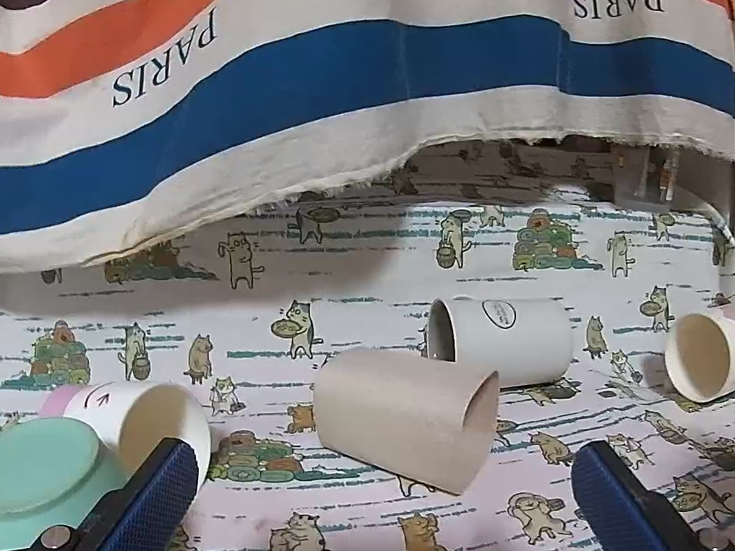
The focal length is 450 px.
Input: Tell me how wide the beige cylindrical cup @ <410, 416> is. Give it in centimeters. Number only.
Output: 7
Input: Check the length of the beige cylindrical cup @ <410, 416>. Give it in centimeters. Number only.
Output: 12
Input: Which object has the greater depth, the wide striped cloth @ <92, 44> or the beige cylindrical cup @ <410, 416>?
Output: wide striped cloth
